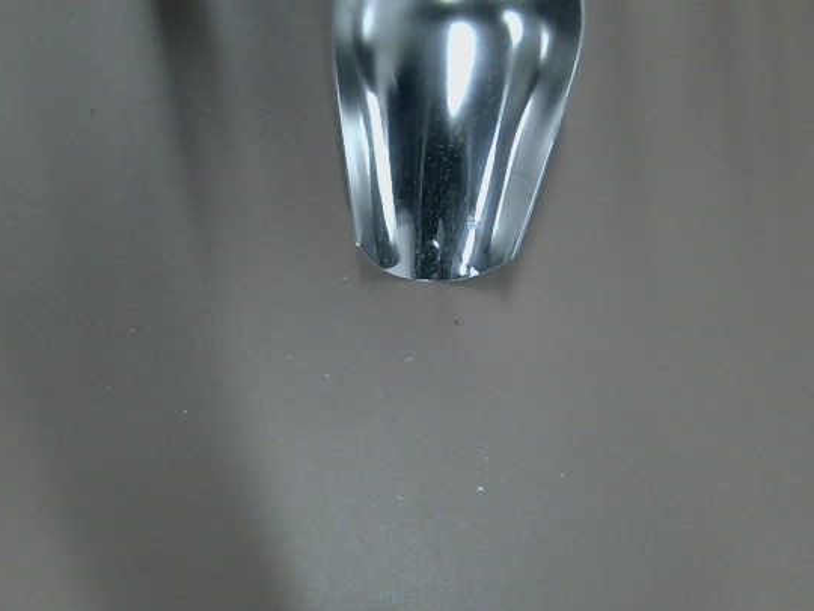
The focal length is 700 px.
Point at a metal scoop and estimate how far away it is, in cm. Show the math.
Pixel: (454, 136)
Edge pixels: (341, 140), (556, 140)
Size in pixels = 556 - 341 = 215 px
Real size ≈ 9.0 cm
Depth = focal length * real size / size in pixels = 700 * 9.0 / 215 = 29.3 cm
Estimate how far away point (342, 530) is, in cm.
33.0
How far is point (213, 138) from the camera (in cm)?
30.8
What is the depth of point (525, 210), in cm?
29.5
